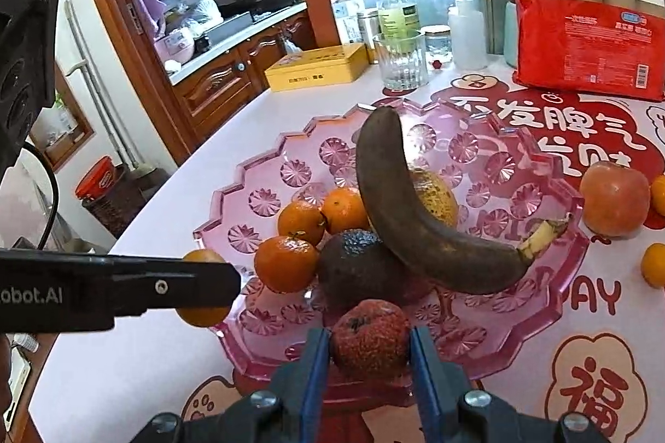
For which would a laser rangefinder at the camera measure a longer light flight time: the avocado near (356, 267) or the small red fruit near (372, 336)?
the avocado
If a loop walks image rows from top to bottom, which of the avocado or the small red fruit near (372, 336) does it hit first?
the avocado
After exchanging the positions of the avocado and the small red fruit near (372, 336), would the camera see the small red fruit near (372, 336) as the more distant of the two?
yes
